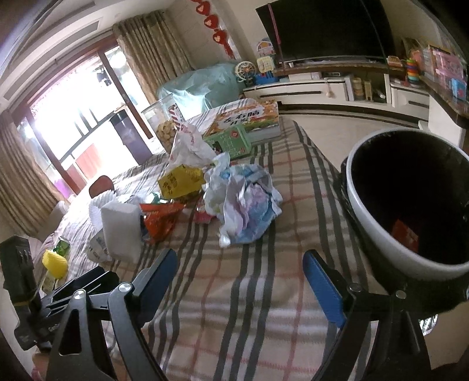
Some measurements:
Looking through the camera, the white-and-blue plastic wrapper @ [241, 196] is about 0.141 meters away.
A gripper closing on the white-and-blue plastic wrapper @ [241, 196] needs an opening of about 0.062 meters.
